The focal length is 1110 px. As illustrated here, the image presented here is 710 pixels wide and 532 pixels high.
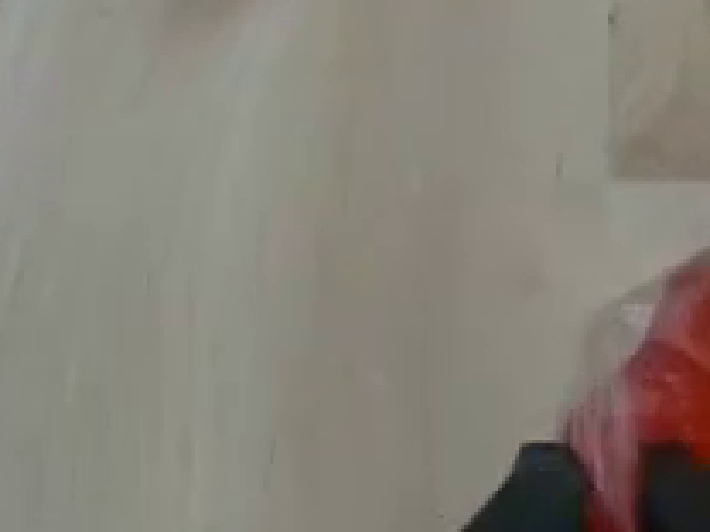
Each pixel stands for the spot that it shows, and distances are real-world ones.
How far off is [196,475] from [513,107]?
0.06m

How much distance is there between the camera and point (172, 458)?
0.417 feet

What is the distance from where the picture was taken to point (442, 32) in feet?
0.49

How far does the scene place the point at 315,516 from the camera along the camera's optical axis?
120 millimetres

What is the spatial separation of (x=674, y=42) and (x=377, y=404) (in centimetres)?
6.3

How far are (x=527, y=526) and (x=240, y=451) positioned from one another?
50 millimetres

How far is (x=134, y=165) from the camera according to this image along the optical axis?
14.8cm

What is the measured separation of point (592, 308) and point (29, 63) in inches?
3.38

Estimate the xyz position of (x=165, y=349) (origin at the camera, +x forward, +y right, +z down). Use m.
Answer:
(0.134, -0.022, 0.010)

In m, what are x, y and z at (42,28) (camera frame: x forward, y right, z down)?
(0.163, -0.043, -0.033)

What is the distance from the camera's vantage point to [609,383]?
0.12m

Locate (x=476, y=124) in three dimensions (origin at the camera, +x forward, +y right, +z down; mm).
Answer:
(142, 16, -18)

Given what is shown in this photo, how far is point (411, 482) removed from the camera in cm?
12.0

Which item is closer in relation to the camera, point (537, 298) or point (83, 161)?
point (537, 298)

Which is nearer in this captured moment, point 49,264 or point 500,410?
point 500,410

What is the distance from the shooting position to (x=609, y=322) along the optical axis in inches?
4.93

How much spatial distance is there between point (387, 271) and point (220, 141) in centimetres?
3.0

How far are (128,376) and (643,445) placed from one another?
0.202 feet

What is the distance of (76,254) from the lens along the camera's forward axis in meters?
0.14

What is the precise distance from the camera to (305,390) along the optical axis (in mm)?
128
